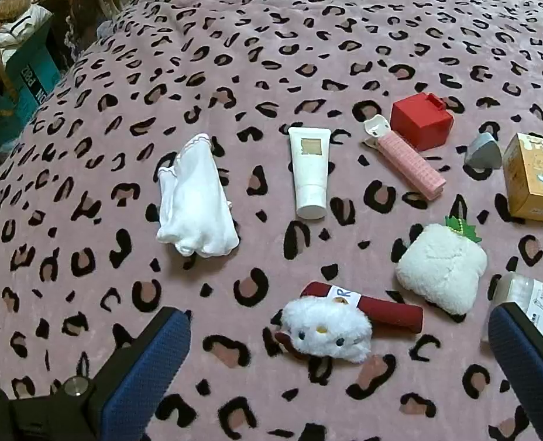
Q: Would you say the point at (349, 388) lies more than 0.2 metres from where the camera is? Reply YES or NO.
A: YES.
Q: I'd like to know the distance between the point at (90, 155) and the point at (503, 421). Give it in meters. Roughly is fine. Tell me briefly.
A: That's roughly 0.53 metres.
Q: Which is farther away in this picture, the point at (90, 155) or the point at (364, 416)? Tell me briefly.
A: My answer is the point at (90, 155).
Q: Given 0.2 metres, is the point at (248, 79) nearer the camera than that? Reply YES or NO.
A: NO.
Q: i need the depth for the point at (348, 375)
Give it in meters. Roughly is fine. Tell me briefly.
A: The depth is 0.27 metres.
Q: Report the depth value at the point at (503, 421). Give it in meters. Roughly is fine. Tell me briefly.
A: 0.22 metres from the camera.
